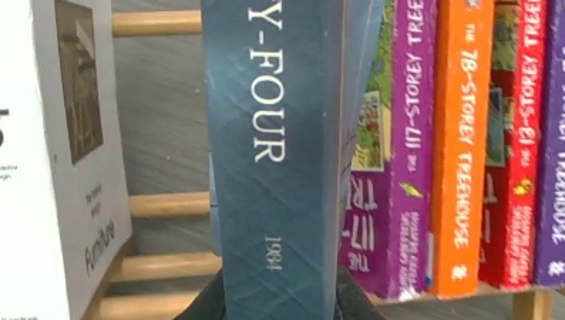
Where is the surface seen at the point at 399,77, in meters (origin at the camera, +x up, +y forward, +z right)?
(0.037, 0.281, 0.053)

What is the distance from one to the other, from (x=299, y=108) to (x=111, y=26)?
1.125 ft

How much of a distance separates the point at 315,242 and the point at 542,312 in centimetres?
33.7

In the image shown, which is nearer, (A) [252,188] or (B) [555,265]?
(A) [252,188]

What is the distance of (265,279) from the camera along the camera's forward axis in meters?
0.085

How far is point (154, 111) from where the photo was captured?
1.667 feet

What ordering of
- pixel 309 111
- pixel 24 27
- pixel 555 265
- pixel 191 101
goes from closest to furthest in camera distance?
1. pixel 309 111
2. pixel 24 27
3. pixel 555 265
4. pixel 191 101

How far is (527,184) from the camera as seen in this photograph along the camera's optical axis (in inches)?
11.67

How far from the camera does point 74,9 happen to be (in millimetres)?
314

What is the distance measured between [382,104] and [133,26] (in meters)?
0.183

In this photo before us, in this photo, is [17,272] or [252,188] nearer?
[252,188]

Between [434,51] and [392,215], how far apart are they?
7.8 centimetres

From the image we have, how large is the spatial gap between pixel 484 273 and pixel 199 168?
0.793 ft

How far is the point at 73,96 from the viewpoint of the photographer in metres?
0.299

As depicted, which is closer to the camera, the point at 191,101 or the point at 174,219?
the point at 174,219

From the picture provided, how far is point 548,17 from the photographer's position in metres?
0.286

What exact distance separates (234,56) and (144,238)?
0.385 m

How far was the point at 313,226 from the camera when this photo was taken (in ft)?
0.268

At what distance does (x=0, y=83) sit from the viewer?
0.767ft

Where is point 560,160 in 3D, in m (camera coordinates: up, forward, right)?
(0.000, 0.294, 0.134)

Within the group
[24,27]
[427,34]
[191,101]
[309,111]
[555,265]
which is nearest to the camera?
[309,111]

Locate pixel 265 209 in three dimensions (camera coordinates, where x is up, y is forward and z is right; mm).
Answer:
(-7, 81, -2)

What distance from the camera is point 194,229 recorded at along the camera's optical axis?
17.55 inches
